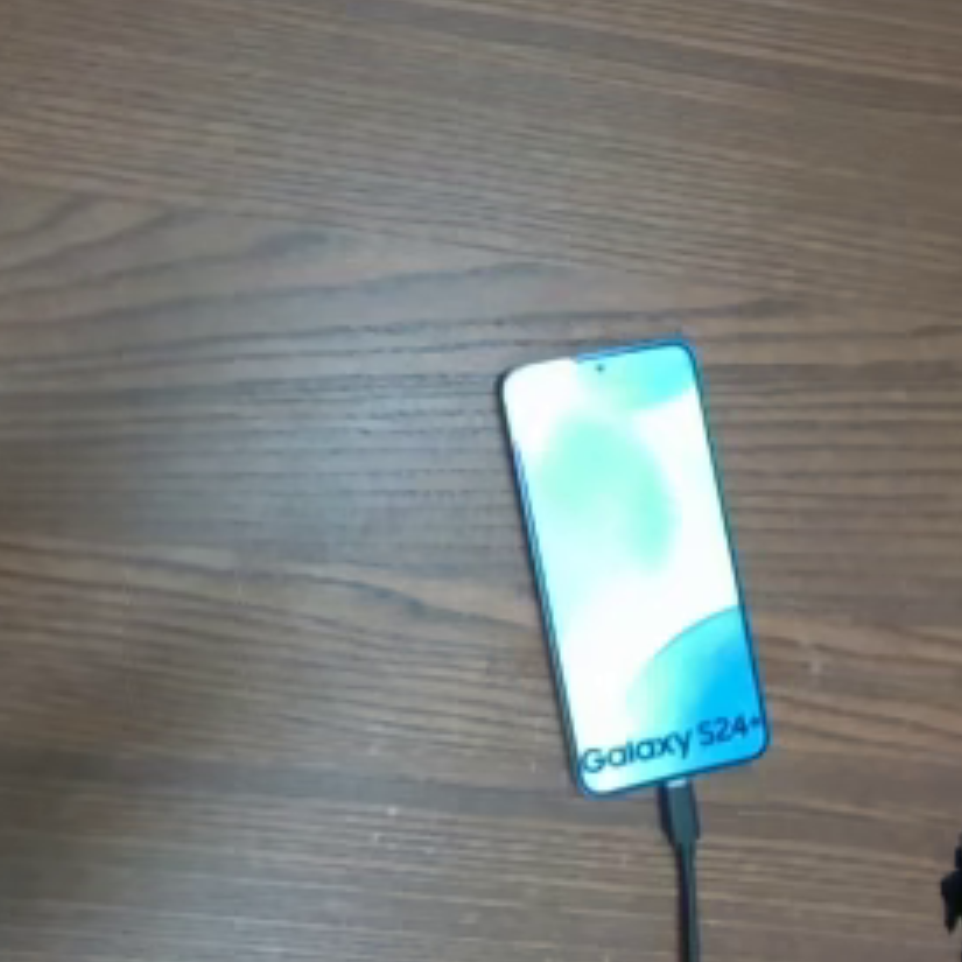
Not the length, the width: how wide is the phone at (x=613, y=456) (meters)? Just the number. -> 0.074
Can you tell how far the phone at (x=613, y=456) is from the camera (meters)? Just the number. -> 0.415
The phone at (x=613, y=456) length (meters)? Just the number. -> 0.155
